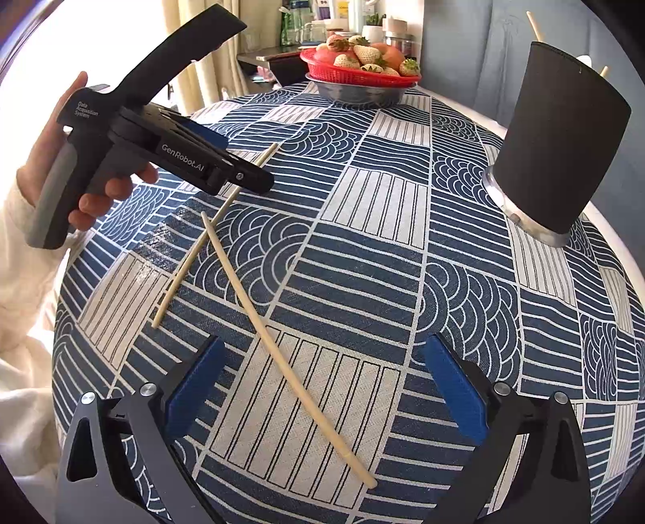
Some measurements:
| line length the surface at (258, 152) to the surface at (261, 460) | 25.0 centimeters |
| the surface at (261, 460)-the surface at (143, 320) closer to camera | The surface at (261, 460) |
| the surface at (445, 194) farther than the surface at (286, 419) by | 8.6 centimeters |
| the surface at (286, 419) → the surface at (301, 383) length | 1.9 centimeters |
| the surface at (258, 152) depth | 22.6 centimeters |
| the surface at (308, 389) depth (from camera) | 10.4 centimeters |
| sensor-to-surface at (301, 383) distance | 10.5 centimeters |
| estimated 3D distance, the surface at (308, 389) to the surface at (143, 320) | 10.9 centimeters |
